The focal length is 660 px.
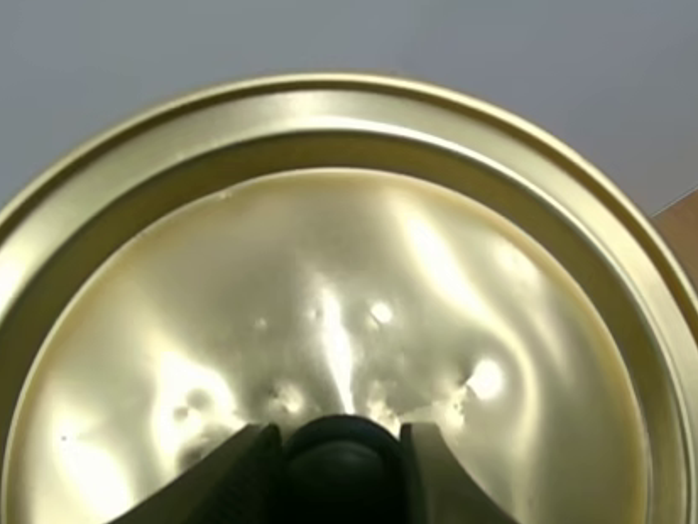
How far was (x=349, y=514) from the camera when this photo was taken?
0.376ft

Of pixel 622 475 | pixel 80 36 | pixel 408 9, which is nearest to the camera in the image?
pixel 622 475

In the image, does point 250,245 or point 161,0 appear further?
point 161,0

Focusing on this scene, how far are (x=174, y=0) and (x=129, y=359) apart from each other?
0.13 meters

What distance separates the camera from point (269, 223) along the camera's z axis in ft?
0.53

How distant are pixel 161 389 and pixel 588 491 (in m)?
0.10

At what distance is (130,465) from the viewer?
0.15 metres

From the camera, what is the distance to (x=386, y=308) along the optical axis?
158mm

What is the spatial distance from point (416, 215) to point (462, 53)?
0.541 feet

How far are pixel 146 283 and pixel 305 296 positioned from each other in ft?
0.12

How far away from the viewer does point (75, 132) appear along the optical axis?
9.45 inches

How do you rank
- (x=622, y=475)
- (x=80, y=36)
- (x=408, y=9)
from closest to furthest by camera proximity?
(x=622, y=475) < (x=80, y=36) < (x=408, y=9)

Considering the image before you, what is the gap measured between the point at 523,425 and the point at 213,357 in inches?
2.93

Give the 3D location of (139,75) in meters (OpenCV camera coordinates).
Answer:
(-0.072, -0.064, 0.238)

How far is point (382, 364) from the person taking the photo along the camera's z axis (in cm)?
15.5

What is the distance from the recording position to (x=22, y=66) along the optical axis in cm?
21.9

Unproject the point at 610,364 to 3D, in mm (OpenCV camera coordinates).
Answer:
(64, 25, 153)

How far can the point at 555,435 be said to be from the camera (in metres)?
0.15

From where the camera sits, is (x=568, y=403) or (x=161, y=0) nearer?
(x=568, y=403)

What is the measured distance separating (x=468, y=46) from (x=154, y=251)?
195 millimetres

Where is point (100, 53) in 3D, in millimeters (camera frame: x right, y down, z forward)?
(-81, -68, 228)

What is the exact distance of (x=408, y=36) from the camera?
0.920 feet

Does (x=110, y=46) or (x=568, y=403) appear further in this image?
(x=110, y=46)
